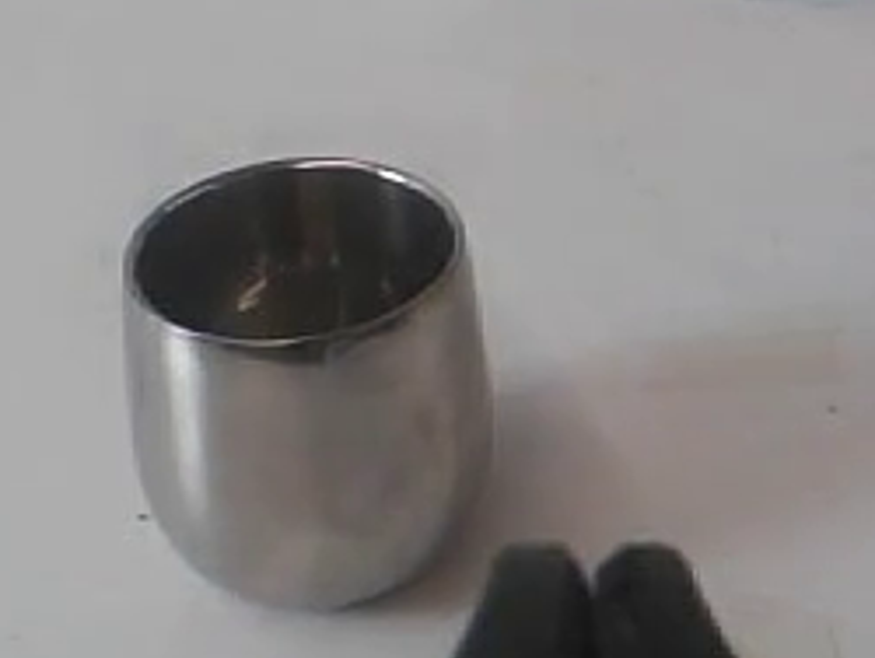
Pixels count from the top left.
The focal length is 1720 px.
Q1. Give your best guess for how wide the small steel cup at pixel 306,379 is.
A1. approx. 70 mm

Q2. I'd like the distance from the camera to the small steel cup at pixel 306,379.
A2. approx. 313 mm

